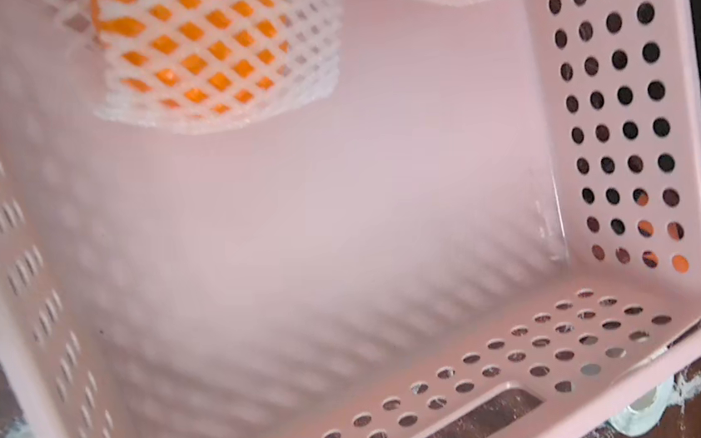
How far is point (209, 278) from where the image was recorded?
0.231 m

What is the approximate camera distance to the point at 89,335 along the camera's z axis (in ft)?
0.701

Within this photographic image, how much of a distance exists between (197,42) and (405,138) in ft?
0.368

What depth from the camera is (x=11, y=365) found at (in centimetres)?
13.4

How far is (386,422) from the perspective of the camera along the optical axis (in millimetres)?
232

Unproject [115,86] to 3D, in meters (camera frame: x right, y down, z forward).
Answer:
(-0.070, -0.037, 0.175)

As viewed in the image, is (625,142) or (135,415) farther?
(625,142)

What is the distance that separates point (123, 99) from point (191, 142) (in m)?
0.049

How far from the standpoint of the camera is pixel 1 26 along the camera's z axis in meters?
0.200

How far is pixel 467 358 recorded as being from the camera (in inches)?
10.35

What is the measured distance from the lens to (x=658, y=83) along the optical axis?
0.233 m

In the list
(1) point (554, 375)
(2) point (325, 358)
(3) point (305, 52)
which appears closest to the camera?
(3) point (305, 52)

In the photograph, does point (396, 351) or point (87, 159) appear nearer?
point (87, 159)

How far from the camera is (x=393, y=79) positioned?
0.256 metres

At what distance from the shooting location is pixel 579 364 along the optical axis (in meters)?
0.233

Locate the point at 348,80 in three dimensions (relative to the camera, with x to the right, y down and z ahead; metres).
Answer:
(0.000, -0.056, 0.248)

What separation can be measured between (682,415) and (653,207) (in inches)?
7.54

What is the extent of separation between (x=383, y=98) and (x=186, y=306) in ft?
0.392

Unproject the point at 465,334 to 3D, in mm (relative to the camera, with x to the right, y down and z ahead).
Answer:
(59, 55, 276)

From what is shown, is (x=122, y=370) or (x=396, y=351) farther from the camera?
(x=396, y=351)

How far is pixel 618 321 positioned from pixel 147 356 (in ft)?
0.679

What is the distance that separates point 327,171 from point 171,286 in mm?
79

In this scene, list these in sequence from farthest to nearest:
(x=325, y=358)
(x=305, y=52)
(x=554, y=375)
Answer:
(x=325, y=358), (x=554, y=375), (x=305, y=52)
